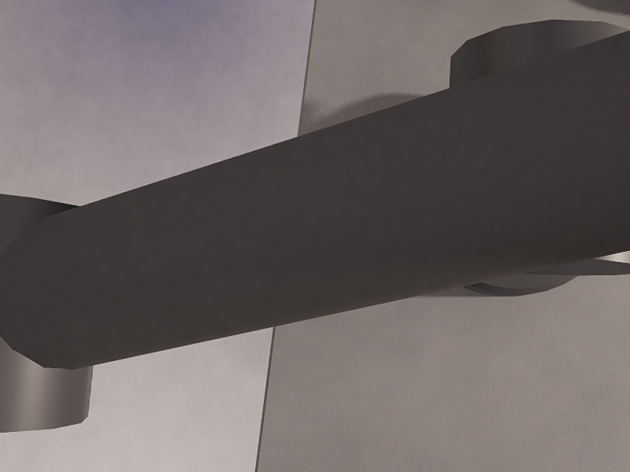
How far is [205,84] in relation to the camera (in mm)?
1377

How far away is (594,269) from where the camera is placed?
35.4 cm

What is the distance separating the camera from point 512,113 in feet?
0.784

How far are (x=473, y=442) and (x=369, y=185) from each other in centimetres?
26.6

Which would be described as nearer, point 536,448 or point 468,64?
point 468,64

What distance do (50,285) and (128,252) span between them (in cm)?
4.5

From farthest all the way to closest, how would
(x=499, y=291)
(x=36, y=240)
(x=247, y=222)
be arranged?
(x=499, y=291)
(x=36, y=240)
(x=247, y=222)

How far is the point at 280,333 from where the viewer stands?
18.55 inches

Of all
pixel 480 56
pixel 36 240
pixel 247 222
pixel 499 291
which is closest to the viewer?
pixel 247 222

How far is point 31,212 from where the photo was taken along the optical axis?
33.3 cm

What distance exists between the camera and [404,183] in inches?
9.82

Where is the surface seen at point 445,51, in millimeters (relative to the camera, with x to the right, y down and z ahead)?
(92, -131, 488)

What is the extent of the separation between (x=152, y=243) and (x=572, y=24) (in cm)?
21.7

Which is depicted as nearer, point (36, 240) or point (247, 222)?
point (247, 222)

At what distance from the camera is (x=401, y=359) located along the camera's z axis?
46.3cm

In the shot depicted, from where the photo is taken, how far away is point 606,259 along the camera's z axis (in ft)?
1.015

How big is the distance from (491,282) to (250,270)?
0.208 meters

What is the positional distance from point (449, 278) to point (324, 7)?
300mm

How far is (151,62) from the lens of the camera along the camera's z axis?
139.1 cm

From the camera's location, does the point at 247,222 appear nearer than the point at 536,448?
Yes

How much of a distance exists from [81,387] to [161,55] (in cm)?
113.9

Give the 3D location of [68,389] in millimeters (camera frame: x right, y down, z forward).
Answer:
(-125, 78, 348)

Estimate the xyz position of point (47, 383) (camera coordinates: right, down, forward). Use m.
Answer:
(-0.131, 0.072, 0.337)
